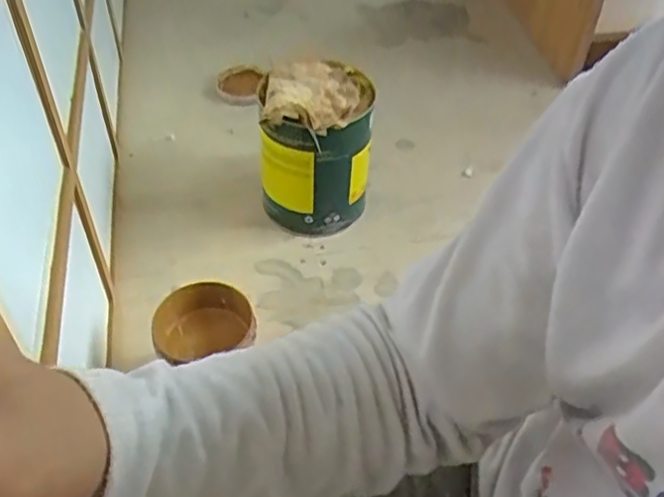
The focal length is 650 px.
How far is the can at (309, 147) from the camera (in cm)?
92.0
